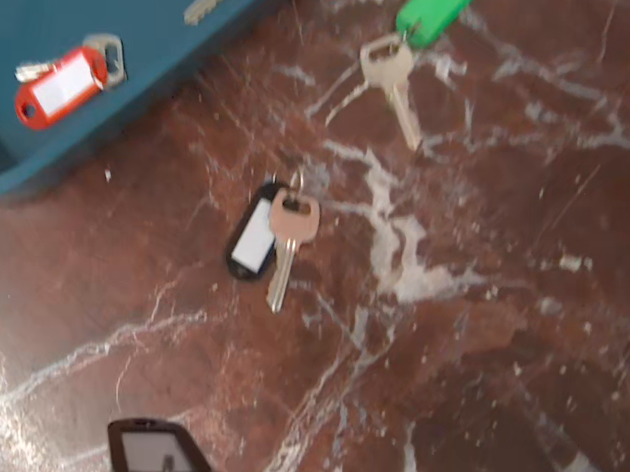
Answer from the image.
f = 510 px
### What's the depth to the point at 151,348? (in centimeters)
22.8 cm

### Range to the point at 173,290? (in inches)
9.2 in

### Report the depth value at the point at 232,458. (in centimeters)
23.3 cm

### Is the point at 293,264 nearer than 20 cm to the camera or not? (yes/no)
No

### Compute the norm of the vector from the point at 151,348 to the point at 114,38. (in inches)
5.6 in

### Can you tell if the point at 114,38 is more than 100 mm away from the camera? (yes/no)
Yes

